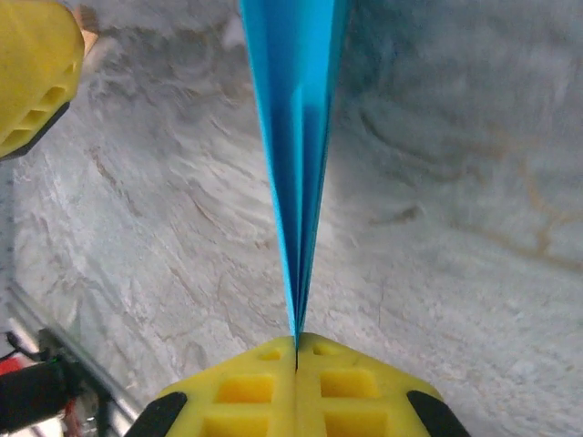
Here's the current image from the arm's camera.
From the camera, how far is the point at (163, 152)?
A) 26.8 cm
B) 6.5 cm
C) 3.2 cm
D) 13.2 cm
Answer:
A
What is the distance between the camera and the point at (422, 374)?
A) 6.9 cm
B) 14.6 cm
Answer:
B
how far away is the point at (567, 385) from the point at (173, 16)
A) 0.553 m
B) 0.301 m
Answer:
B
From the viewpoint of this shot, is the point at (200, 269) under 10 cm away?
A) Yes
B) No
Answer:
B
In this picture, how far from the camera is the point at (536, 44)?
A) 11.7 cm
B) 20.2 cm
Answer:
A
